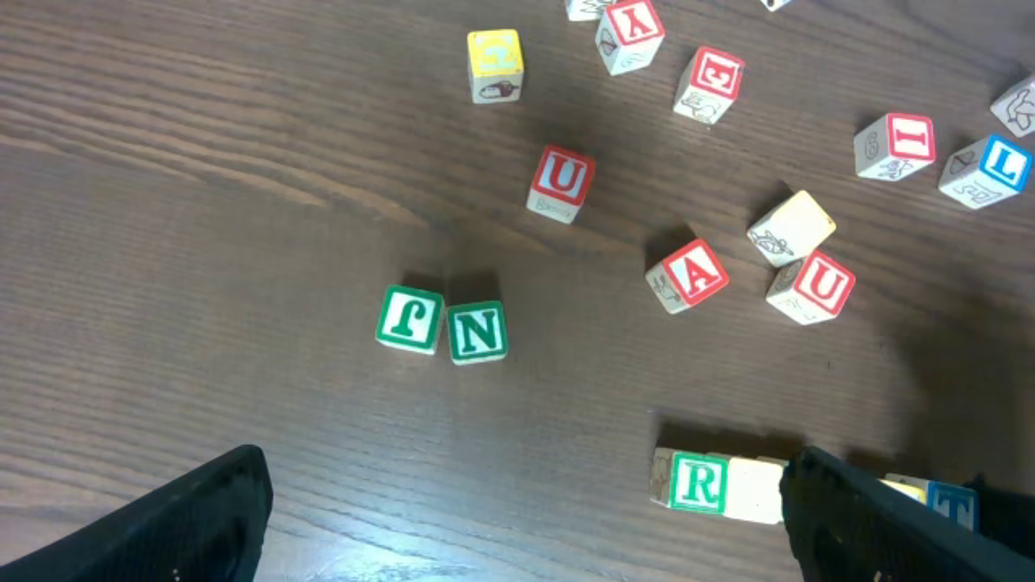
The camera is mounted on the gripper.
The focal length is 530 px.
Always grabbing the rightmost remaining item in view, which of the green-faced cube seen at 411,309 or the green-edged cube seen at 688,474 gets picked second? the green-faced cube
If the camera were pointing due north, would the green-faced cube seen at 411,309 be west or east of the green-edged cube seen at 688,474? west
